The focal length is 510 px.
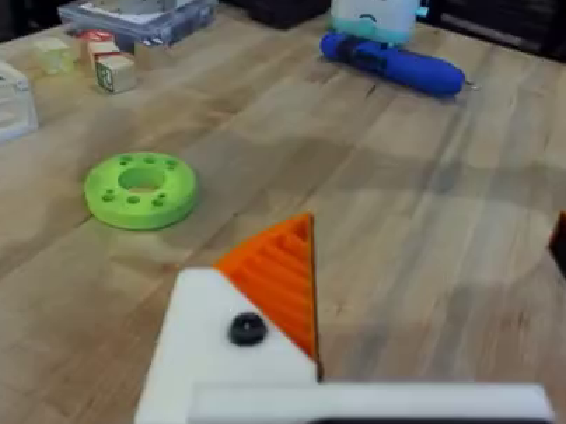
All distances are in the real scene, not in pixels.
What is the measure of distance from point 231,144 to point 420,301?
0.253 meters

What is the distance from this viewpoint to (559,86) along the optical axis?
2.477ft

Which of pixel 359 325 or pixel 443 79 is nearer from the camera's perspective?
pixel 359 325

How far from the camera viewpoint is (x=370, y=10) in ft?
2.493

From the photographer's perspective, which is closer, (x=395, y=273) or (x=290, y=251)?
(x=290, y=251)

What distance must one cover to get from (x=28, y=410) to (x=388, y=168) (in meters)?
0.373

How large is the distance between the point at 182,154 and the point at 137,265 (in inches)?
6.02

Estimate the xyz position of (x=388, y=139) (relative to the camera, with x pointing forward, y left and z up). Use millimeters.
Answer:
(569, -120, 82)

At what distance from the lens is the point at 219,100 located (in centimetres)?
59.6

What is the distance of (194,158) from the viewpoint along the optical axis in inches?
19.61

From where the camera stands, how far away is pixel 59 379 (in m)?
0.306

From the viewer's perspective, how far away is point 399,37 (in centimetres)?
77.3

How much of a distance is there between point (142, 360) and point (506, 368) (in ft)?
0.789

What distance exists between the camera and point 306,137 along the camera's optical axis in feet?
1.812

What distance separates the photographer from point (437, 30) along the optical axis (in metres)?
0.904

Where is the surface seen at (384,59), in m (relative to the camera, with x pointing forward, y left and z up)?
(0.677, -0.137, 0.205)

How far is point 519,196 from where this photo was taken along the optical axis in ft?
1.667

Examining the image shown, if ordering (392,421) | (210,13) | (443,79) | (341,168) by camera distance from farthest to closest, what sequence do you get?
1. (210,13)
2. (443,79)
3. (341,168)
4. (392,421)

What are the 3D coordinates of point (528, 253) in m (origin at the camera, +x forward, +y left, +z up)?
(0.438, -0.217, -0.037)

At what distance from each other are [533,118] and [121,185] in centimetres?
52.5

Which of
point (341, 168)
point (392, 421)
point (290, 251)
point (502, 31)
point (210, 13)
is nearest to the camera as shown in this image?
point (392, 421)

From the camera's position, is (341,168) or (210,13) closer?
(341,168)

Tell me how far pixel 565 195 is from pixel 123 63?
0.495m
